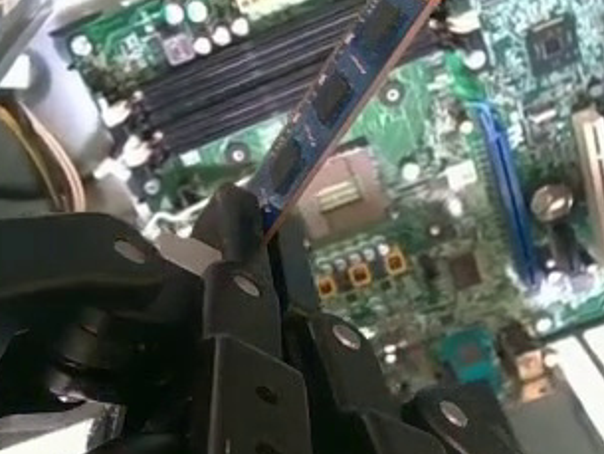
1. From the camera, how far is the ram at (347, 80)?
Somewhere near 5.6 inches.
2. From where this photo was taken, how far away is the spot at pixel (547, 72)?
Estimated at 14.3 inches.
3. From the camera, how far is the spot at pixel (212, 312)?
It's roughly 4.2 inches from the lens.
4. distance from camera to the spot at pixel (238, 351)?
Depth: 3.7 inches.
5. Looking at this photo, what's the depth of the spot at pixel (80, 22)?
About 13.0 inches from the camera.
